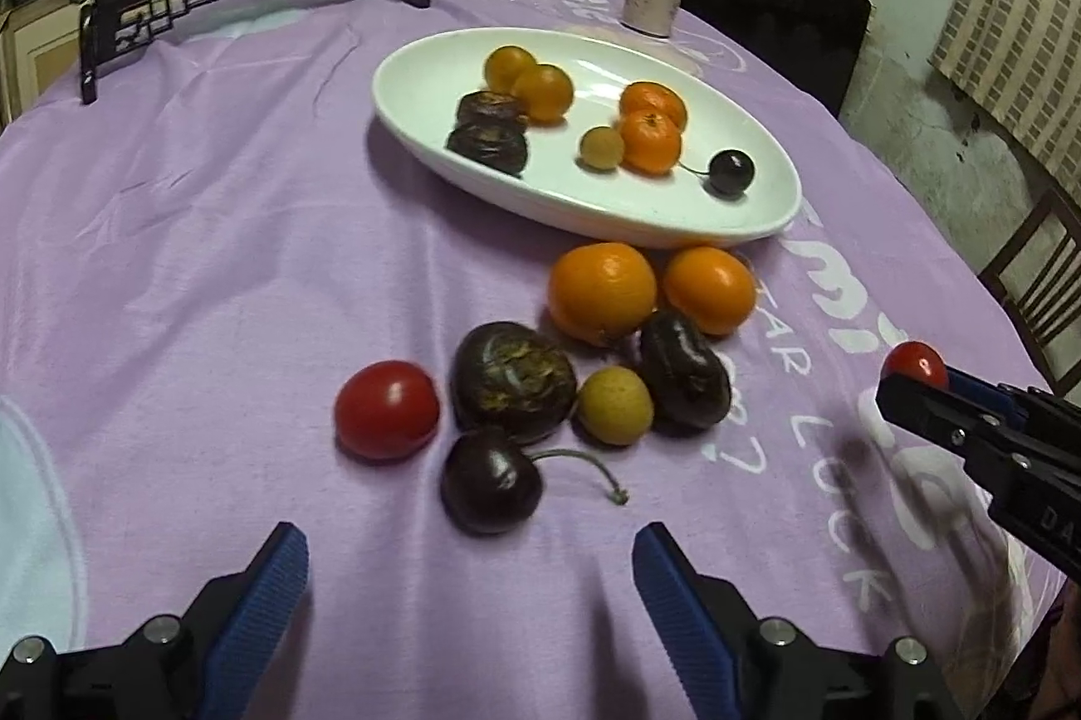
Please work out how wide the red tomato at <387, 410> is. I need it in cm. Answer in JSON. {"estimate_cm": 3.1}
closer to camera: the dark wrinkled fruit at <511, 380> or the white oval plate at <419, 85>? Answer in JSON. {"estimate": "dark wrinkled fruit"}
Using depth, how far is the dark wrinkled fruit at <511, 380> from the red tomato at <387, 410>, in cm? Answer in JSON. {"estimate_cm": 3.8}
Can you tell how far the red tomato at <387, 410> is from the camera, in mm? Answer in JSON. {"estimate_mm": 142}
